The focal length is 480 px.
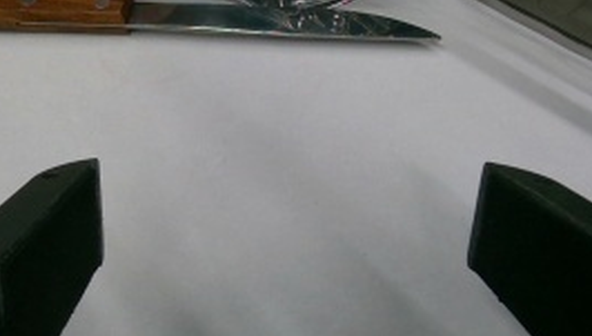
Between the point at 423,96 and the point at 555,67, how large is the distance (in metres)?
0.05

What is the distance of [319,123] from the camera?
0.490 feet

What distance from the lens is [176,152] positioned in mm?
140

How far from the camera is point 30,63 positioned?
155 millimetres

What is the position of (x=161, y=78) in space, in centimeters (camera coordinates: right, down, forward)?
(-4.5, -2.9, 15.5)

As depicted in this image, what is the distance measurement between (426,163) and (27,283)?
11.1 centimetres

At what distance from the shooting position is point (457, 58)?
16.8cm

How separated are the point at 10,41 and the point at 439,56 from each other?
0.15m

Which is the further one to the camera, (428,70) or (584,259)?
(428,70)

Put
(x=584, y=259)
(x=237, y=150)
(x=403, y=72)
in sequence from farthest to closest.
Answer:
(x=403, y=72), (x=237, y=150), (x=584, y=259)

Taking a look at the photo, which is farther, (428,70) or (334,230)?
(428,70)

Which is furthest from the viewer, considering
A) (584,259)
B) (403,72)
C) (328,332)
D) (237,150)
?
(403,72)

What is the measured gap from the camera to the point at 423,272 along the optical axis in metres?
0.13

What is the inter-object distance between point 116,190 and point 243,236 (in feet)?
0.13

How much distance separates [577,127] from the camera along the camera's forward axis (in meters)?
0.15

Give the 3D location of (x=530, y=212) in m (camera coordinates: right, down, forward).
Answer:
(0.038, 0.007, 0.084)

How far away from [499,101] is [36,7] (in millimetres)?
157

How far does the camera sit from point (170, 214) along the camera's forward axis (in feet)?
0.42

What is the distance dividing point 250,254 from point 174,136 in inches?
1.74

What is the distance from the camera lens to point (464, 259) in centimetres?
12.9

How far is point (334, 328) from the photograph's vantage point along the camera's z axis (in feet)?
0.38

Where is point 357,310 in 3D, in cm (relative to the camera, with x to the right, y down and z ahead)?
(1.4, 3.4, 11.9)

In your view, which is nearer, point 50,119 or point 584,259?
point 584,259
